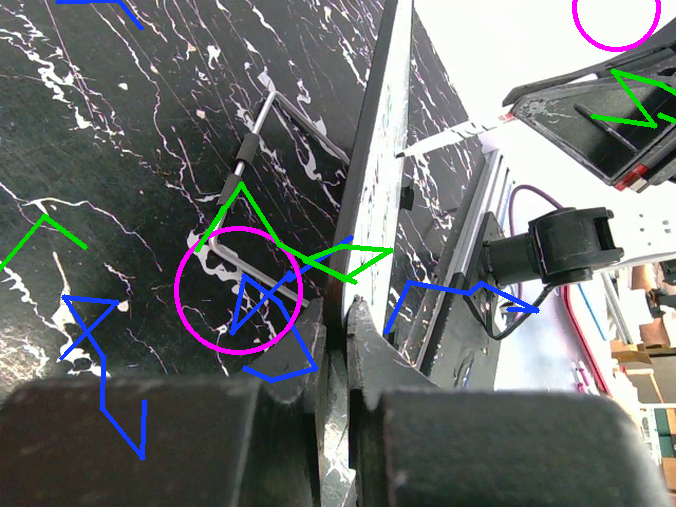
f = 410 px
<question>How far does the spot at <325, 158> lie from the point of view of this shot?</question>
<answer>14.2 inches</answer>
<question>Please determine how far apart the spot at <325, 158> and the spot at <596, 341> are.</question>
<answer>34.9 inches</answer>
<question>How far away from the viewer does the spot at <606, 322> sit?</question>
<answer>43.5 inches</answer>
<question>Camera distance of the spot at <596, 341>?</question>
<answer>37.2 inches</answer>
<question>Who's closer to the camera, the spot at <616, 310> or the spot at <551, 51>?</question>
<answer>The spot at <551, 51></answer>
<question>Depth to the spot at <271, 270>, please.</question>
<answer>11.1 inches</answer>
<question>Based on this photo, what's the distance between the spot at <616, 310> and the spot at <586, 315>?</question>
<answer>17.8 inches</answer>
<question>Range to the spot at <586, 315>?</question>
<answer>36.9 inches</answer>
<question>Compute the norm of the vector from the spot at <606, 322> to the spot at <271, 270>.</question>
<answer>44.8 inches</answer>
